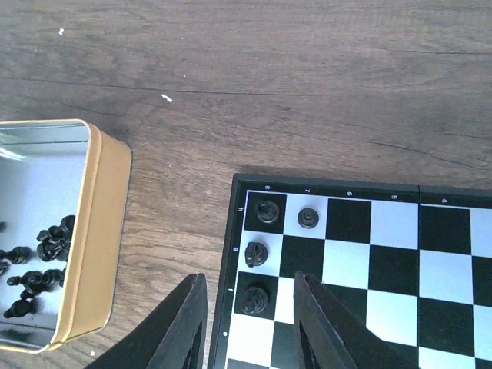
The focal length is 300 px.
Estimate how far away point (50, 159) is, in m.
0.318
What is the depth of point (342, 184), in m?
0.231
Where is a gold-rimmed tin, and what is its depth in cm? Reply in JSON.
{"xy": [104, 223], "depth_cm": 25.6}
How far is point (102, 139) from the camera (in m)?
0.255
